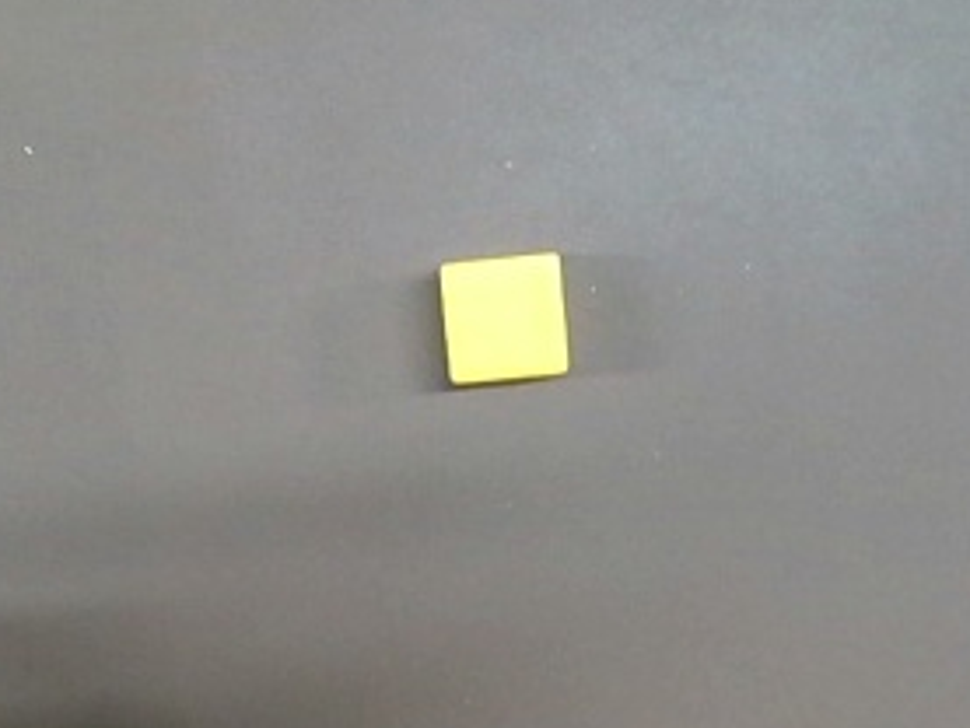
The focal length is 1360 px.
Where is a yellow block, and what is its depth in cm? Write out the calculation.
Pixel: (499, 306)
Edge pixels: (499, 256), (511, 378)
Size in pixels = √((511 − 499)² + (378 − 256)²) = 123 px
Real size ≈ 5.1 cm
Distance from the camera = focal length × real size / size in pixels = 1360 × 5.1 / 123 = 56.4 cm
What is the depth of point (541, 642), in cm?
63.7
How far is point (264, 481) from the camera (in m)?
0.629
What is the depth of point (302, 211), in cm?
60.4
